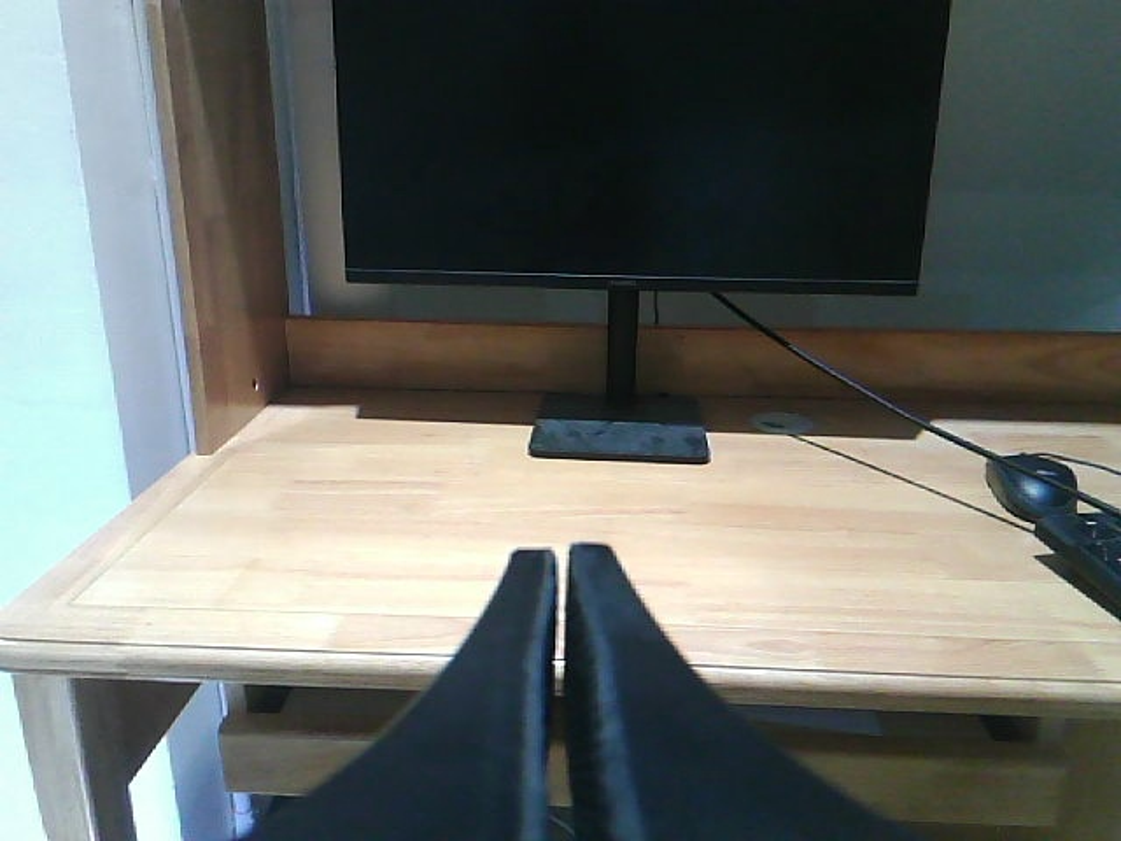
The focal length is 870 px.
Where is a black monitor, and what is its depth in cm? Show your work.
Position in the image: (640, 142)
Opposite edges: (344, 231), (923, 231)
Size in pixels = 923 - 344 = 579 px
Real size: about 52.2 cm
Depth = focal length * real size / size in pixels = 870 * 52.2 / 579 = 78.4 cm
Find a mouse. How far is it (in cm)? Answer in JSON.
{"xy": [1030, 484], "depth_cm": 72.7}
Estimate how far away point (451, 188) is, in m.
0.824
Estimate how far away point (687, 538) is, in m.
0.646
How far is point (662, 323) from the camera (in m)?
0.961
